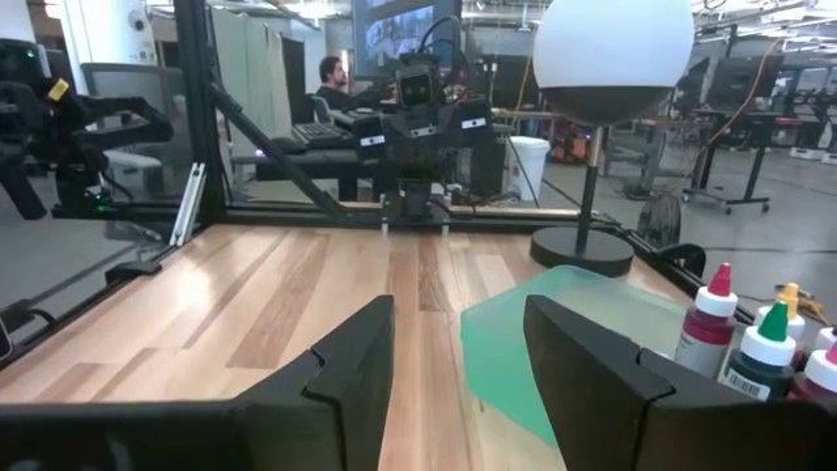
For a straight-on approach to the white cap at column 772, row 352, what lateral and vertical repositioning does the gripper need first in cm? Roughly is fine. 22 right, then 11 down
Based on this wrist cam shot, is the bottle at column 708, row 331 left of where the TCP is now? No
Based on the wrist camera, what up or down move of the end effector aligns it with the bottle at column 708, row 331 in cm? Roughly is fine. 13 down
